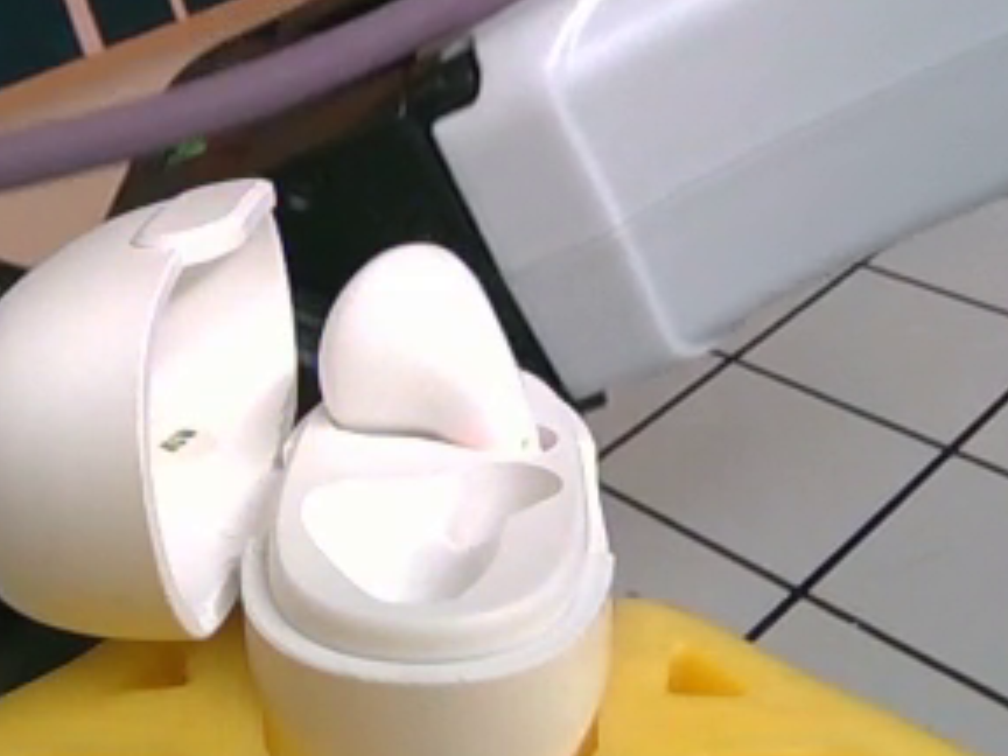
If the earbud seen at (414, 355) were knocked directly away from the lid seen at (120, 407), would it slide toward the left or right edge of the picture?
Right
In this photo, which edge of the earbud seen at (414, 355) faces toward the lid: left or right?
Left
